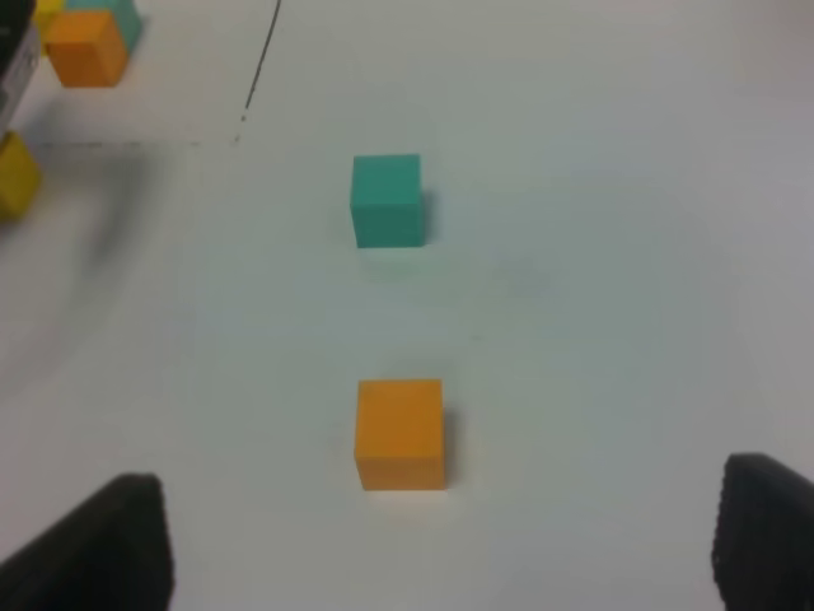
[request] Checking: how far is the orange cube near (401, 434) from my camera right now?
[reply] 35 centimetres
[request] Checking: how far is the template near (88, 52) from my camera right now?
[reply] 57 centimetres
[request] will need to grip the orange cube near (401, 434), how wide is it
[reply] 4 centimetres
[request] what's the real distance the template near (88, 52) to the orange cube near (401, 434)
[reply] 40 centimetres
